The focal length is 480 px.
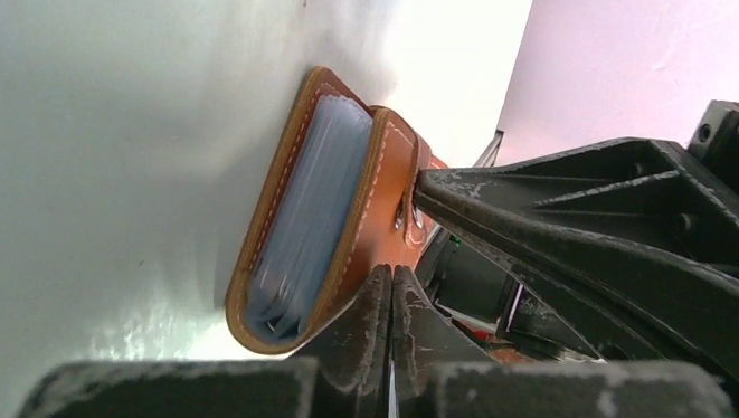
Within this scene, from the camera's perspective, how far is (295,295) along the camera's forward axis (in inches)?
4.81

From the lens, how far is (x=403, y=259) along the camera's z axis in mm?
174

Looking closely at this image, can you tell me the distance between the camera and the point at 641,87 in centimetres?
58.0

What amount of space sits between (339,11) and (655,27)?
0.56m

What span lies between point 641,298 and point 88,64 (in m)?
0.13

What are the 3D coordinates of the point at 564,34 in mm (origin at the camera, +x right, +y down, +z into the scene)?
(245, -220, 593)

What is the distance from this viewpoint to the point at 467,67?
32.1 cm

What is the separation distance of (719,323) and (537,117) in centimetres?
58.5

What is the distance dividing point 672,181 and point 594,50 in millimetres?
521

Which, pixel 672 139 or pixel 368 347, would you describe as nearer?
pixel 368 347

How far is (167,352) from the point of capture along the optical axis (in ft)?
0.36

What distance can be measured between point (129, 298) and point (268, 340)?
3.9 cm

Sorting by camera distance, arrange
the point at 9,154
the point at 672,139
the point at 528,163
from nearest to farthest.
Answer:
1. the point at 9,154
2. the point at 528,163
3. the point at 672,139

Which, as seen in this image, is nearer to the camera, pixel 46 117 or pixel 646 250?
pixel 46 117

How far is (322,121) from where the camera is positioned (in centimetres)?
12.9

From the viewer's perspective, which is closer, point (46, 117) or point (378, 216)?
point (46, 117)

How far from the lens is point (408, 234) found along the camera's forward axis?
0.549 ft

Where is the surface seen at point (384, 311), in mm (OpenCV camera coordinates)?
(3, 22, 104)

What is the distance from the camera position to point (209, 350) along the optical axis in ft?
0.42

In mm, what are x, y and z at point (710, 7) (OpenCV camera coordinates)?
(386, -229, 522)

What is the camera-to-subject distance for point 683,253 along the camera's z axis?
130 millimetres

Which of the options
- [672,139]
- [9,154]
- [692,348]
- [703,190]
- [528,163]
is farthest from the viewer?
[672,139]
